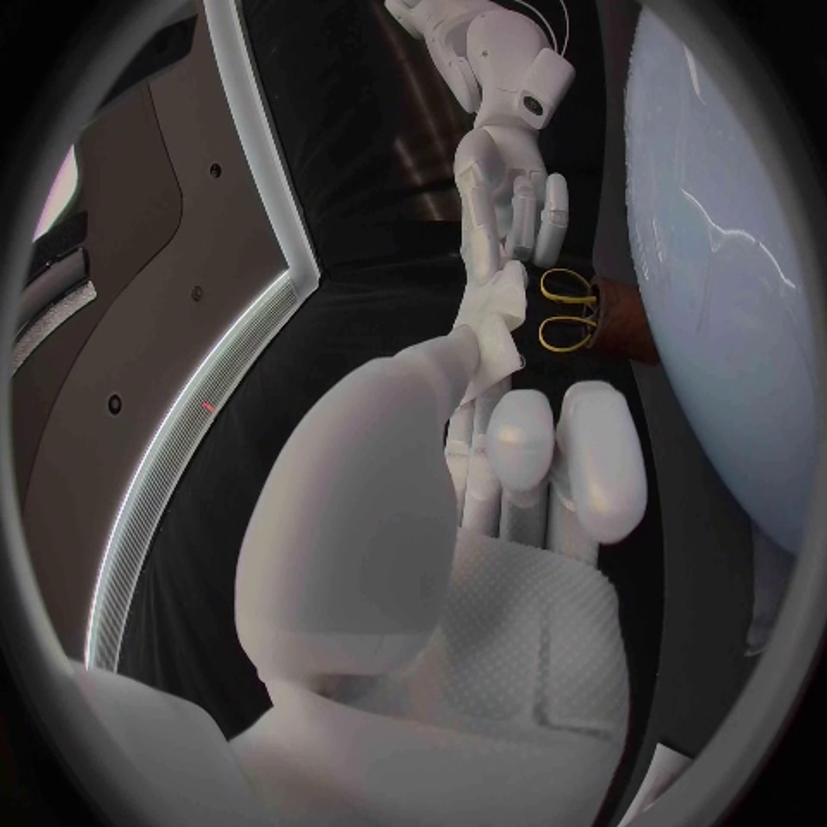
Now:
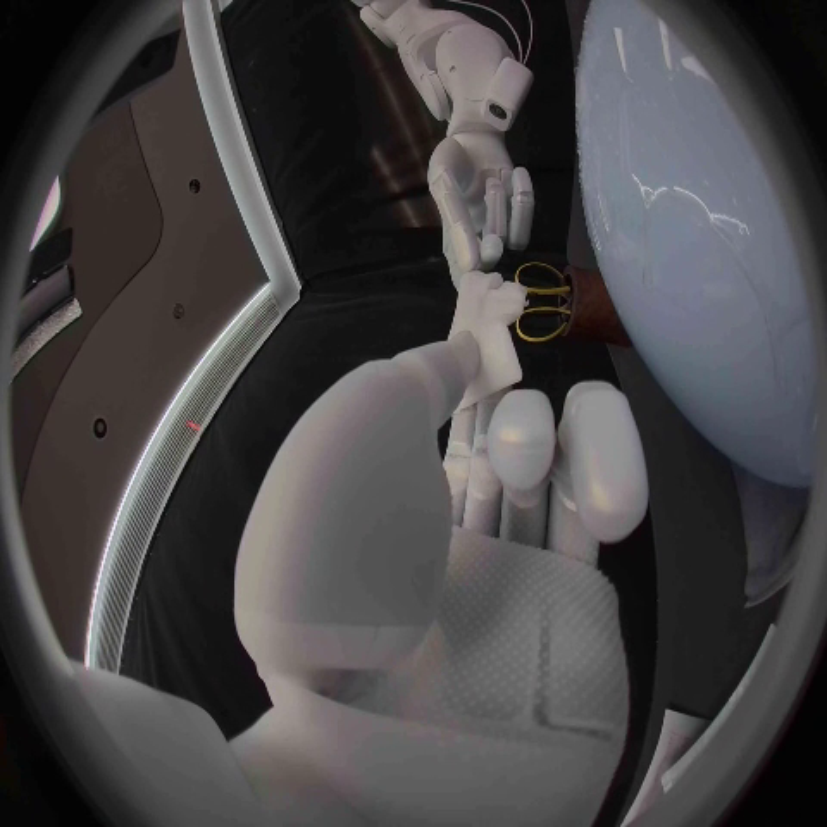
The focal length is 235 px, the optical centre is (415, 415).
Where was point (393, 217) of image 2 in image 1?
[416, 210]
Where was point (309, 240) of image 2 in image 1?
[330, 228]
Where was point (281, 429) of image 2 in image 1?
[295, 417]
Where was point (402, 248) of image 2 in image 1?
[423, 242]
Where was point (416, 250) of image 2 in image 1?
[437, 245]
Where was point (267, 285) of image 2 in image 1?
[286, 271]
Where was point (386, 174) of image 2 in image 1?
[409, 166]
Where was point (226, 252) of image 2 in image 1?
[246, 237]
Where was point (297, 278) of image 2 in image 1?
[316, 265]
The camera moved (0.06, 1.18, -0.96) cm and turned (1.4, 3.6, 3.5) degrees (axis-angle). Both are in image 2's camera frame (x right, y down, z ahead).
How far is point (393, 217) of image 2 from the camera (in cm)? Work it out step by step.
Same point in image 1: (416, 210)
Lens distortion: too large to triangulate
Estimated depth ~ 108.7 cm
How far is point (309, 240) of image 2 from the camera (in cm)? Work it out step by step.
Same point in image 1: (330, 228)
Lens distortion: too large to triangulate
Estimated depth ~ 127.8 cm
